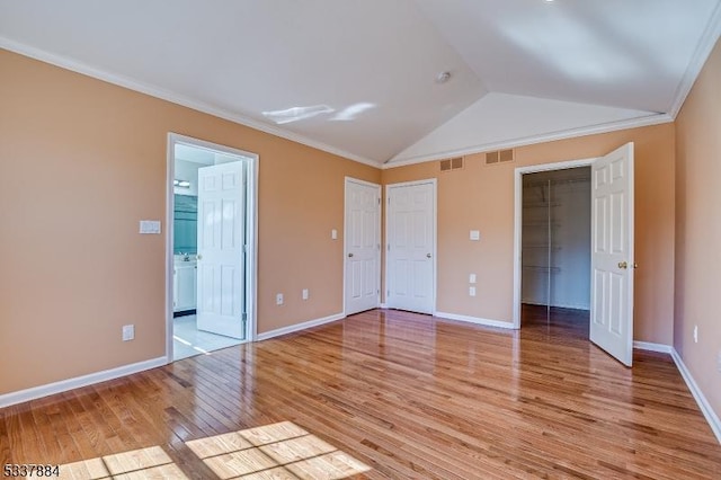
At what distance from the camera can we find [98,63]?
2660mm

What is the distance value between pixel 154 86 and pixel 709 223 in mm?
4450

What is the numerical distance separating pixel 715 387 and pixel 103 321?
4386 millimetres

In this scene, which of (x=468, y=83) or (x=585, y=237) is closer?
(x=468, y=83)

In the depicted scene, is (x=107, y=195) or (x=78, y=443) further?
(x=107, y=195)

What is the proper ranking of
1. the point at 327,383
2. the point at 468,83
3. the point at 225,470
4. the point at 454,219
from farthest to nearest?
1. the point at 454,219
2. the point at 468,83
3. the point at 327,383
4. the point at 225,470

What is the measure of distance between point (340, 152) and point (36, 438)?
4.23 m

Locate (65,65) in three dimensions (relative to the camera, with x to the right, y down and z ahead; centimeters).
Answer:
(-221, -131, 256)

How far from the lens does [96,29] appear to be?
7.81 ft

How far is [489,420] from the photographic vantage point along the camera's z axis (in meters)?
2.21

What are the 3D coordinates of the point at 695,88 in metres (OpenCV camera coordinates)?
(2.63, -1.19, 2.68)

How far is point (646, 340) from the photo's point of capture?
3.68 meters

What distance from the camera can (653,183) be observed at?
11.9ft

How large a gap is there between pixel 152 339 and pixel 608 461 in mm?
3441

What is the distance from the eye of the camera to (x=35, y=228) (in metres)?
2.45

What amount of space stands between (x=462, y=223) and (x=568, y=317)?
222cm

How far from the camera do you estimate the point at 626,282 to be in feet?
10.3

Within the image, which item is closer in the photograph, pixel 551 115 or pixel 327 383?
pixel 327 383

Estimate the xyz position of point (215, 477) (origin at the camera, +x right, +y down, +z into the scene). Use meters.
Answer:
(-0.71, 1.16, 1.67)

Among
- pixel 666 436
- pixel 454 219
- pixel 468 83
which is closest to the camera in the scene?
pixel 666 436

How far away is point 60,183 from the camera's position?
2.56 metres

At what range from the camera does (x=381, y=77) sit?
11.9ft

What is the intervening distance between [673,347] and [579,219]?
288 cm
